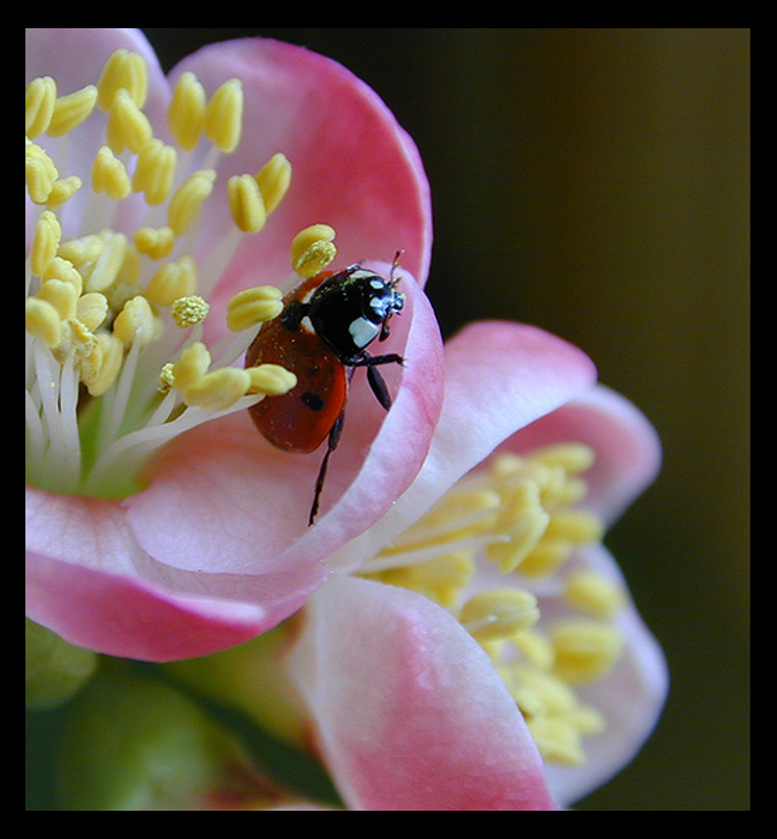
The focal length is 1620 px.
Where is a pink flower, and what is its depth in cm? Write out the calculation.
Pixel: (123, 330)
Endpoints: (178, 656), (220, 47)
Size in pixels = √((220 - 178)² + (656 - 47)²) = 610 px
True size ≈ 2.2 cm
Distance from the camera = focal length × true size / size in pixels = 1620 × 2.2 / 610 = 5.8 cm
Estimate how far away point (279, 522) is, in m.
0.055
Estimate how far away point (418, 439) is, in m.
0.051
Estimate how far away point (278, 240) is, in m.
0.063
